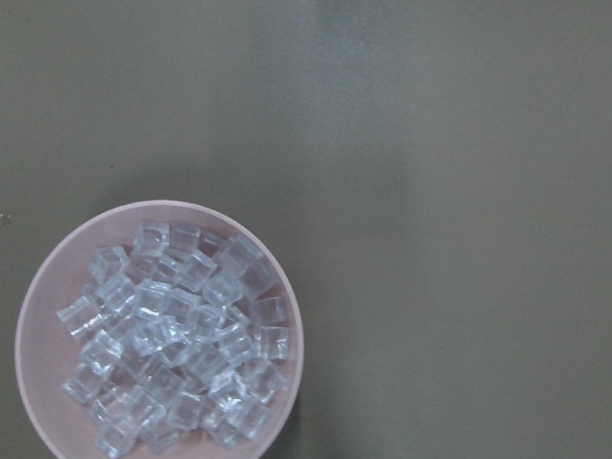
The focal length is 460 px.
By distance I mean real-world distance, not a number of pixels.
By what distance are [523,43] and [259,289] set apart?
0.33 meters

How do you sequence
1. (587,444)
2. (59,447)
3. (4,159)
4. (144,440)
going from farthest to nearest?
(4,159) > (587,444) > (144,440) > (59,447)

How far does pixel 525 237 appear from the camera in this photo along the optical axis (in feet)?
1.32

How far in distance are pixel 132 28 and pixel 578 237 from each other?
1.486 feet

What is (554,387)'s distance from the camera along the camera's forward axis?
0.39m

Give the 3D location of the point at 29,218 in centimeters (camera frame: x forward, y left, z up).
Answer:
(42.8, 25.5, 1.1)

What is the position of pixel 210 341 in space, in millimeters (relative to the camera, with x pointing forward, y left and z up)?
(345, 71, -84)

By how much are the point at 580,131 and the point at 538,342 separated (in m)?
0.19

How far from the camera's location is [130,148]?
0.43m

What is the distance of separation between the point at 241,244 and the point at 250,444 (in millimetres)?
140

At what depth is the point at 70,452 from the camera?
0.32 m

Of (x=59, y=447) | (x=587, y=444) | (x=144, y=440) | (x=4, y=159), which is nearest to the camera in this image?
(x=59, y=447)

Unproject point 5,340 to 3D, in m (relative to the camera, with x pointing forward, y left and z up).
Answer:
(0.418, 0.271, -0.101)

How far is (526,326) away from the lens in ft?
1.30

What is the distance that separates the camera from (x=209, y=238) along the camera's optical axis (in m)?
0.36

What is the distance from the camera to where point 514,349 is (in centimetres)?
39.5

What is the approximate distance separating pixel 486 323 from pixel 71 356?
0.34 metres

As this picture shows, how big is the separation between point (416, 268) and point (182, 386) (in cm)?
21.6

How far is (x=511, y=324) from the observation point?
1.303ft

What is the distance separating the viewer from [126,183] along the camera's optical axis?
0.43 metres

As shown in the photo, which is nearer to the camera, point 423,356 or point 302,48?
point 423,356

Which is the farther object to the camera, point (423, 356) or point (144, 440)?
point (423, 356)
